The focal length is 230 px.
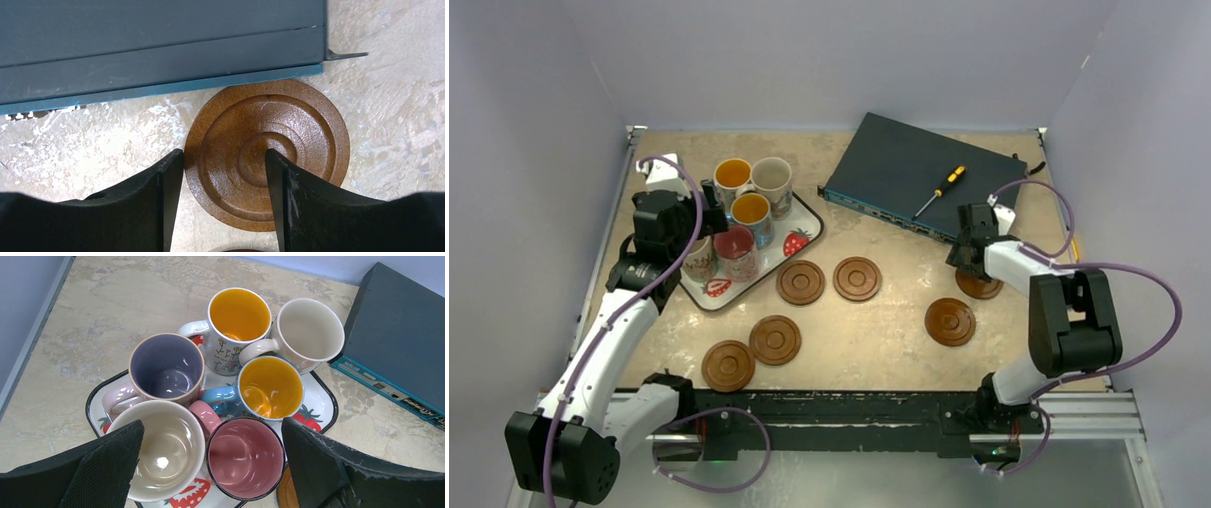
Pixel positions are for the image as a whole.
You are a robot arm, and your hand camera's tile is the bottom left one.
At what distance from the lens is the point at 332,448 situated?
0.090 meters

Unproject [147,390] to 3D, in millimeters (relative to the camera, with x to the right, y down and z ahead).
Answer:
(-116, 10, 334)

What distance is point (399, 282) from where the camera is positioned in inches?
19.50

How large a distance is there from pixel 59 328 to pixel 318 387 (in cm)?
46.3

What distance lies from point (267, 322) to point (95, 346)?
285mm

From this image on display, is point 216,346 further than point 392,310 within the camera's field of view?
No

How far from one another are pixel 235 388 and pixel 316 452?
0.602 feet

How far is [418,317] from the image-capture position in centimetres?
46.9

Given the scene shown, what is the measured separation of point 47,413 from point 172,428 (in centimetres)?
19.5

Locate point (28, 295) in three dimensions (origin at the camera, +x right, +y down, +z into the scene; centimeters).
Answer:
(-33.7, -15.1, 38.0)

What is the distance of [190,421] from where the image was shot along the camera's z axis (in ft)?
0.782

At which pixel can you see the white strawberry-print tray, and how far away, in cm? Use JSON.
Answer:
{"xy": [318, 394], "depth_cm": 40.8}

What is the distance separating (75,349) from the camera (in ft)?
1.214

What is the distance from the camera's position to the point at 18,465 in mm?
303

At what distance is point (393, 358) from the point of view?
0.420 metres

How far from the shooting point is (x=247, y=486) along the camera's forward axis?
27.7 cm

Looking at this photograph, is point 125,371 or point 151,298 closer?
point 125,371

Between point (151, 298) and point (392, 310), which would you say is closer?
point (151, 298)
